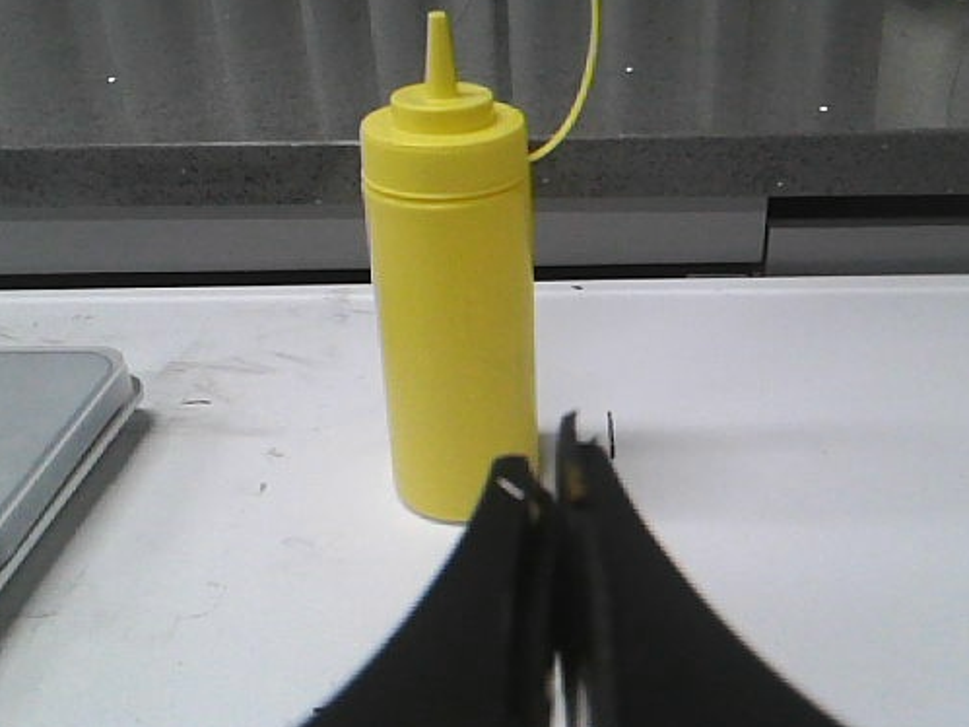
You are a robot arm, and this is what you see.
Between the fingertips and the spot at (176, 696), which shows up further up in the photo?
the fingertips
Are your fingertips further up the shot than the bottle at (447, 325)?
no
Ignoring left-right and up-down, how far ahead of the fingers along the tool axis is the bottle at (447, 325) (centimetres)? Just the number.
22.3
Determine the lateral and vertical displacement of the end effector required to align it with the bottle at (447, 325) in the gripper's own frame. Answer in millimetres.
36 to the left / 74 down
